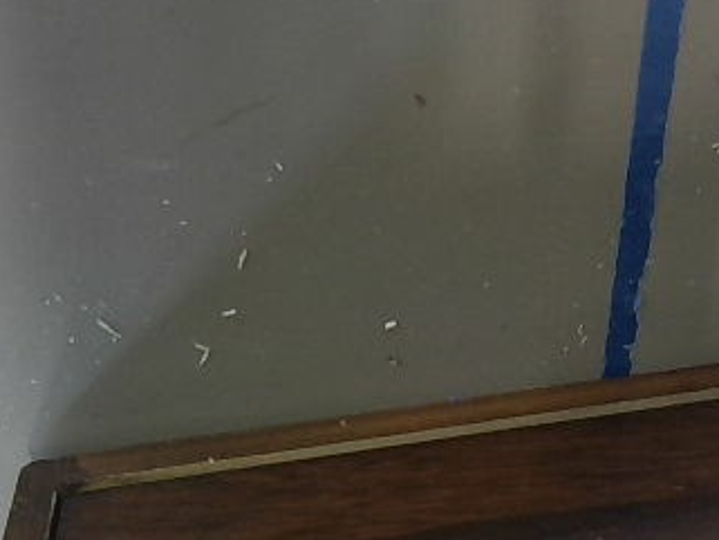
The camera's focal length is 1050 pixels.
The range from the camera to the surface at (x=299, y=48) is 10.1 inches.
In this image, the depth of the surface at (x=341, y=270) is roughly 11.5 inches.
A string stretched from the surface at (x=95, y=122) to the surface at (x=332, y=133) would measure 2.3 inches.
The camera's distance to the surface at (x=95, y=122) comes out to 10.3 inches.
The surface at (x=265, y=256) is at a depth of 11.3 inches.
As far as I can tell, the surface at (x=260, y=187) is 10.9 inches from the camera.
